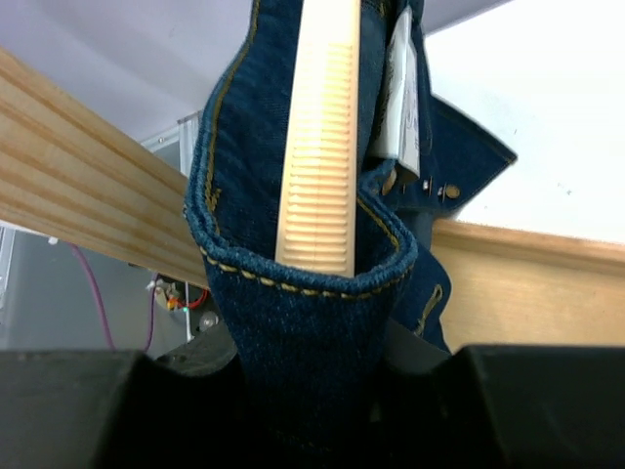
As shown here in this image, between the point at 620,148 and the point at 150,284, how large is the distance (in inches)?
24.93

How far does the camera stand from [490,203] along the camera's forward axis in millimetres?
443

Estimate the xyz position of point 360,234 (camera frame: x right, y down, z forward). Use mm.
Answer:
(11, 0, 86)

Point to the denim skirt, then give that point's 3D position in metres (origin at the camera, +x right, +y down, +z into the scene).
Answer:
(303, 362), at (-0.001, 0.022, 0.066)

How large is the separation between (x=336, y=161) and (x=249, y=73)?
0.035 meters

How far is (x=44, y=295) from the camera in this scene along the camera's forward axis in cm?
68.9

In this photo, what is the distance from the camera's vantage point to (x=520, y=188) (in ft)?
1.430

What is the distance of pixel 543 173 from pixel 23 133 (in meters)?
0.473

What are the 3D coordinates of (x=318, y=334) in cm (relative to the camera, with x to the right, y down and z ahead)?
(0.1, 1.7, 6.3)

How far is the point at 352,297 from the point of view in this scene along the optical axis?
2.42 inches

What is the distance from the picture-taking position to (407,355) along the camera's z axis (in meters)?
0.075

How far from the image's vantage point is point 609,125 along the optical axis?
421 mm

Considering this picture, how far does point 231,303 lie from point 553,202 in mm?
452

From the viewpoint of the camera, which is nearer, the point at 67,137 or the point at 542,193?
the point at 67,137

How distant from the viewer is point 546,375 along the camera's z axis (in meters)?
0.032

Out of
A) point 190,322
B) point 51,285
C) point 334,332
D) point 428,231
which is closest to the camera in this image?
point 334,332

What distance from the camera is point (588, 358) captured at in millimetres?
33
